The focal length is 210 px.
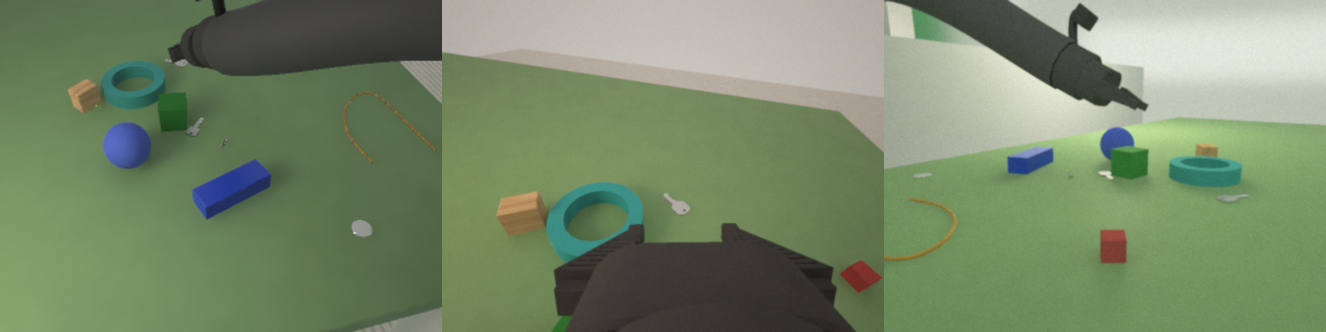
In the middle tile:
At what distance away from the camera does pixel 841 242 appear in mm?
271

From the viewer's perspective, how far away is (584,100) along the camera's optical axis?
0.59m

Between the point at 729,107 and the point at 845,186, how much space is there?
361 mm

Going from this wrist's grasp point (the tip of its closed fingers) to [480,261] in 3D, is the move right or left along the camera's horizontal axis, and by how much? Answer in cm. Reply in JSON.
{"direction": "left", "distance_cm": 20.6}

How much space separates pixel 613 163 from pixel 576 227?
0.445 ft

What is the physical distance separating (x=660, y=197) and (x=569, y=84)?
58.4cm

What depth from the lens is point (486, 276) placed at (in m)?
0.21

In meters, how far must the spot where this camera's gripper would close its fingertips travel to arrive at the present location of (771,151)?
0.38

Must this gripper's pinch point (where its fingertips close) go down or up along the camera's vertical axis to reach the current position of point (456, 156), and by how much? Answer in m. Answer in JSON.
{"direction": "up", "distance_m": 0.058}

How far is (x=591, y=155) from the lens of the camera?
0.39 m

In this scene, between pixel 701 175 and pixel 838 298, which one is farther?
pixel 701 175

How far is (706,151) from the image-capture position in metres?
0.42

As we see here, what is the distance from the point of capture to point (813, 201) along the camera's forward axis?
0.33 metres

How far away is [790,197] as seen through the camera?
0.33 m

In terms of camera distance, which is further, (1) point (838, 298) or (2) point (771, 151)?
(2) point (771, 151)

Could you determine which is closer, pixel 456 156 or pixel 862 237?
pixel 862 237

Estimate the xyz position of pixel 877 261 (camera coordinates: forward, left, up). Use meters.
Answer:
(0.252, -0.260, -0.116)

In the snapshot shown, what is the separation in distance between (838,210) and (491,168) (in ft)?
1.80

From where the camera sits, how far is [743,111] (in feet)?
2.00

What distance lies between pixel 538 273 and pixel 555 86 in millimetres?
624

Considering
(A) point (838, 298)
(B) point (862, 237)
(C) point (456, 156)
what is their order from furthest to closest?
1. (C) point (456, 156)
2. (B) point (862, 237)
3. (A) point (838, 298)

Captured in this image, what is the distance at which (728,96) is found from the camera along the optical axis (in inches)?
27.79

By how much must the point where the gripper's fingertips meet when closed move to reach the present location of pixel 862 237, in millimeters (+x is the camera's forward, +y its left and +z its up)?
(145, -254, -53)

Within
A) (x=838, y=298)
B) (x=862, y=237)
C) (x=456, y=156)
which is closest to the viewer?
(x=838, y=298)

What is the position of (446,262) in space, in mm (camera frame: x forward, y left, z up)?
(218, 226, -101)

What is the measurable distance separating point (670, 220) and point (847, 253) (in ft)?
0.73

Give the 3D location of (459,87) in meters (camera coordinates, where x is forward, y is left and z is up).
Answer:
(0.603, 0.589, 0.226)
